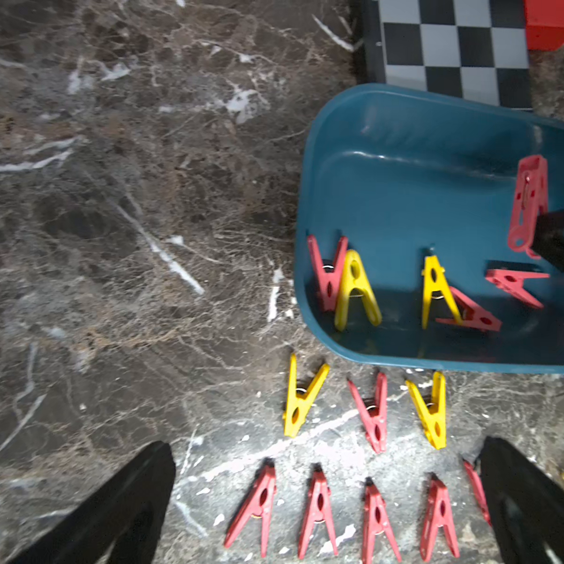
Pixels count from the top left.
Seen from the wrist camera, the red clothespin at (x=260, y=500) sits off the gripper axis vertically, at 155 millimetres down.
To line the gripper up with the black-and-grey checkered board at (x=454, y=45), it should move 106 millimetres right and 126 millimetres up.
Measured along the approach axis, the fingertips are short of the red clothespin at (x=260, y=500) by 74 millimetres.
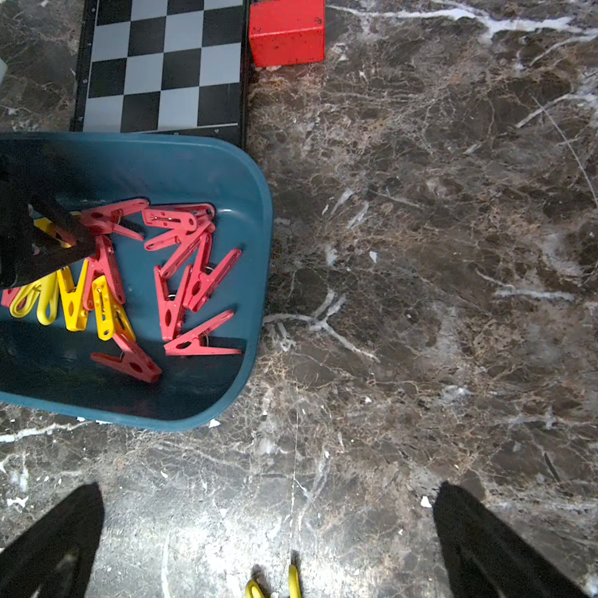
Seen from the wrist camera, the checkered board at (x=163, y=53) sits off the gripper axis vertically, at 138 millimetres up.
Measured along the approach axis, the fingertips are short of the checkered board by 262 millimetres.
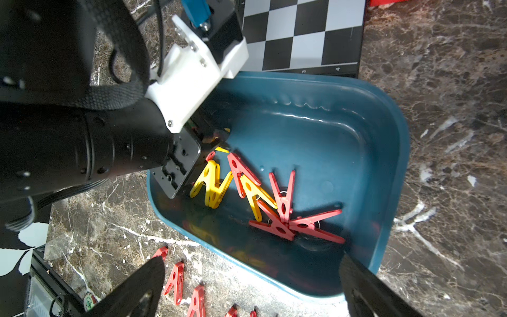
Seen from the wrist camera, the checkered board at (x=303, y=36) sits off the gripper axis vertically, at 115 millimetres up.
Measured along the approach axis, the fingertips are short of the checkered board by 159 millimetres.
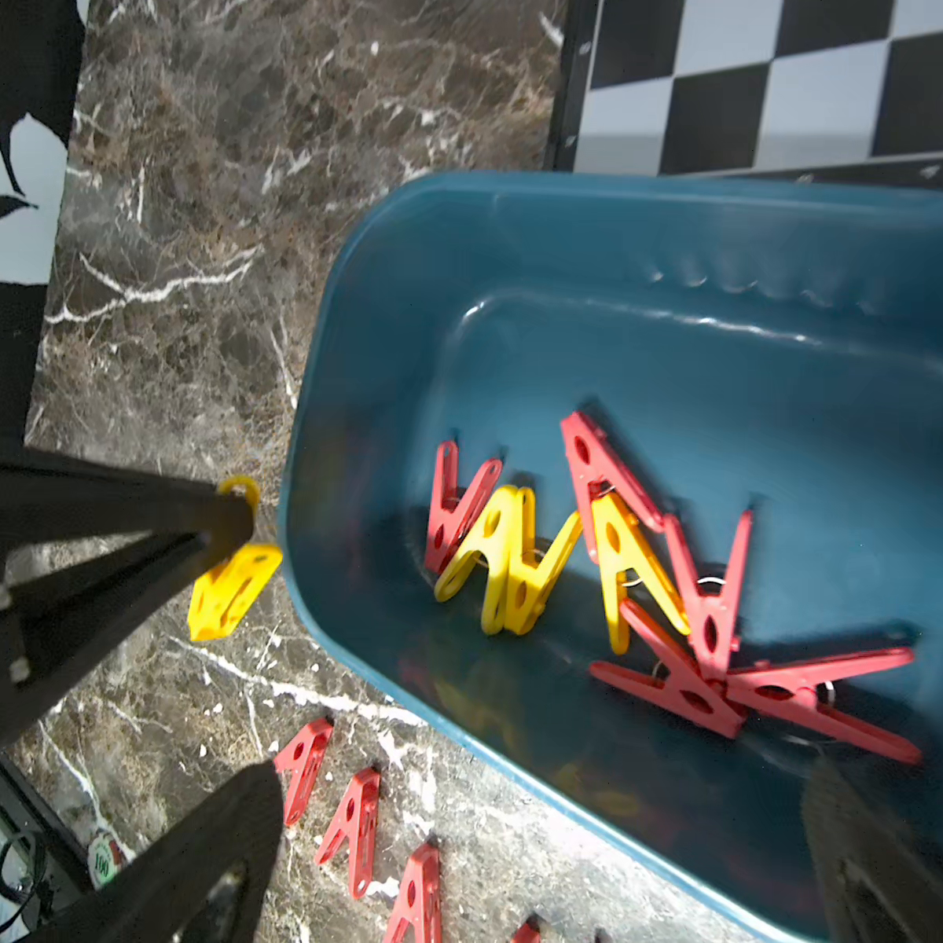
Seen from the wrist camera, the checkered board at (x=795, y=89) sits off the gripper axis vertically, at 117 millimetres up.
Measured along the approach axis, the fingertips are short of the checkered board by 136 millimetres.
